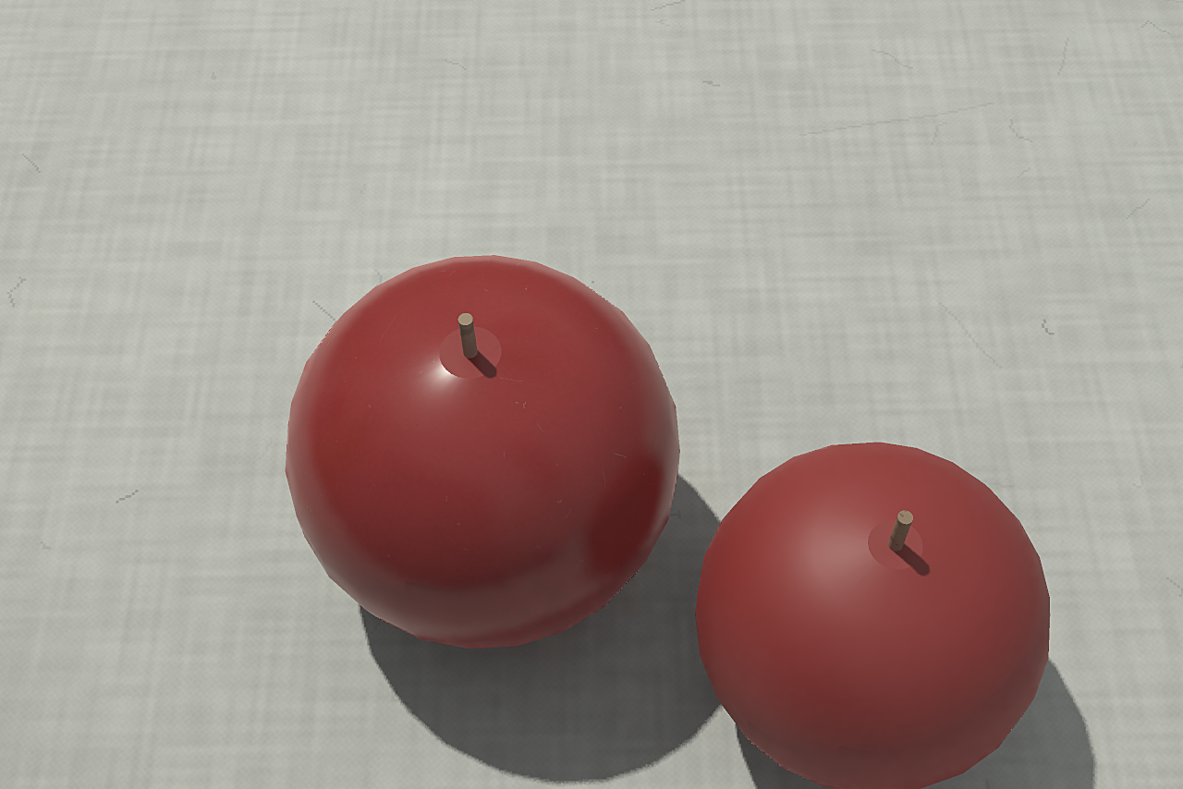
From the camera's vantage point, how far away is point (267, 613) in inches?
12.32

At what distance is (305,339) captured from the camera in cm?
34.9

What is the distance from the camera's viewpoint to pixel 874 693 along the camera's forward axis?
0.250 m

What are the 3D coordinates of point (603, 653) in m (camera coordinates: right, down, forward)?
(0.003, 0.053, 0.308)

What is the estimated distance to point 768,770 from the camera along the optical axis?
295 millimetres

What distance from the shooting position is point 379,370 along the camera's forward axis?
0.264 meters

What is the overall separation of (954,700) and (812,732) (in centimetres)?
2.4

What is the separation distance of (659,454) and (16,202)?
19.0 centimetres

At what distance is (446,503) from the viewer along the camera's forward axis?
25.7 cm

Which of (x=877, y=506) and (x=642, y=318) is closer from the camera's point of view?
(x=877, y=506)

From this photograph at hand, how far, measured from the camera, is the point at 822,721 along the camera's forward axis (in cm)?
25.4

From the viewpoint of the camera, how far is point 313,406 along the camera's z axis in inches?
10.67

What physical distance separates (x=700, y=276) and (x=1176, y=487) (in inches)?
4.55

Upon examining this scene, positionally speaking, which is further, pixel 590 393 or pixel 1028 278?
pixel 1028 278

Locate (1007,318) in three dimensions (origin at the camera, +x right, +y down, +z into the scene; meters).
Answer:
(0.096, -0.018, 0.350)

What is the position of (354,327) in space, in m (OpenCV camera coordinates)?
(-0.043, -0.012, 0.274)

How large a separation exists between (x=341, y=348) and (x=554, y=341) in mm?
39

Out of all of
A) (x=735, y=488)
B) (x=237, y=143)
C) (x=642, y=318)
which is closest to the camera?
(x=735, y=488)

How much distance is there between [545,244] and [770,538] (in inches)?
4.92

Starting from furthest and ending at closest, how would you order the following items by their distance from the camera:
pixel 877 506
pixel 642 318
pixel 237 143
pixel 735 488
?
pixel 237 143
pixel 642 318
pixel 735 488
pixel 877 506

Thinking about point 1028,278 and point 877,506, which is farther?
point 1028,278

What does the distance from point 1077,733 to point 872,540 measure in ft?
0.254

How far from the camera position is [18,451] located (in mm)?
334
